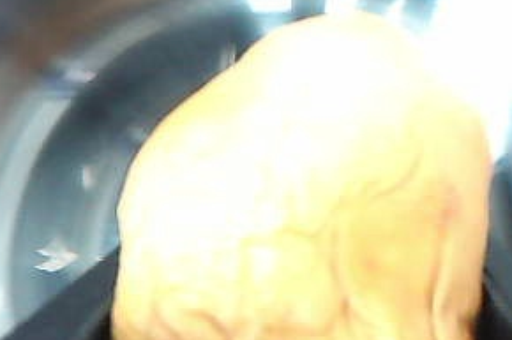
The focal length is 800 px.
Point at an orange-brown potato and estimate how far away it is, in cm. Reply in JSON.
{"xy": [304, 208], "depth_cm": 8.6}
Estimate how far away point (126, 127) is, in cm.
30.6
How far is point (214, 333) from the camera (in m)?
0.082
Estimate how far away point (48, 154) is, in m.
0.293
